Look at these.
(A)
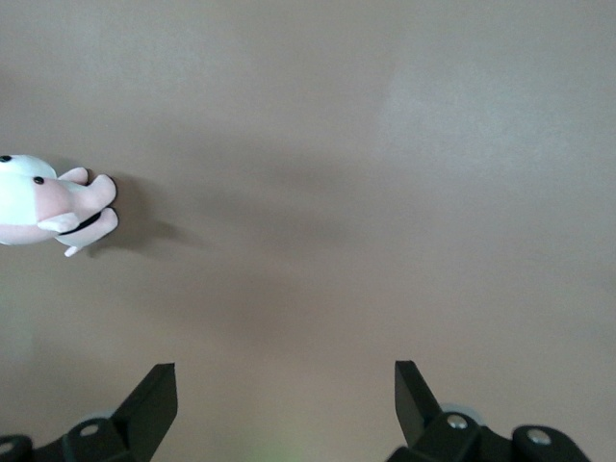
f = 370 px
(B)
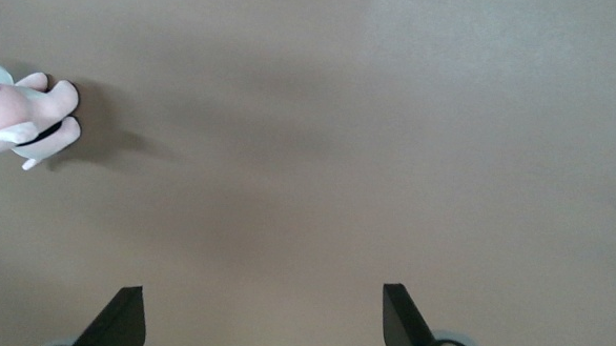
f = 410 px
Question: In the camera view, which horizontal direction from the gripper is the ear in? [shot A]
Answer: left

